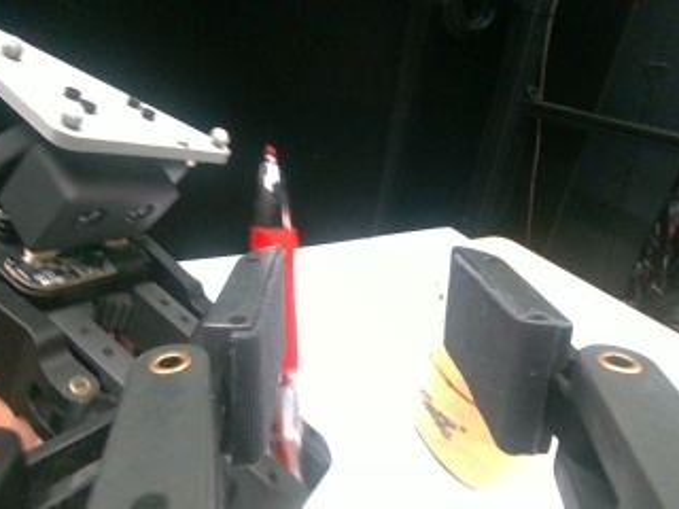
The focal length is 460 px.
- Checking: how far is pixel [622, 317] from my camera right now, in centimetres?
= 49.2
- Give me the range from the camera to pixel [45, 317]. (Unit: centimetres)
= 12.4
- Please tell me the depth of pixel [47, 230] as seen from the camera. (Unit: centimetres)
= 12.8
- Distance of pixel [465, 115] from the lens, in centimetres?
= 137.9
